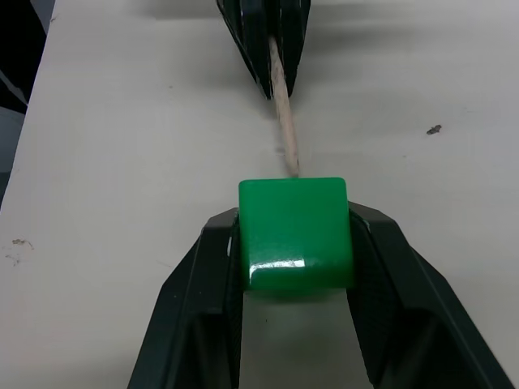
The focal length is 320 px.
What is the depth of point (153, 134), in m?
0.12
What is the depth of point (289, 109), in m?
0.11
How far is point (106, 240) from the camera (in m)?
0.10
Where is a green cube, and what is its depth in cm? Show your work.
Position in the image: (295, 233)
Endpoints: (292, 178), (299, 291)
Size in pixels = √((299 − 292)² + (291 − 178)²) = 113 px
Actual size ≈ 2.8 cm
Depth = focal length × actual size / size in pixels = 320 × 2.8 / 113 = 7.9 cm
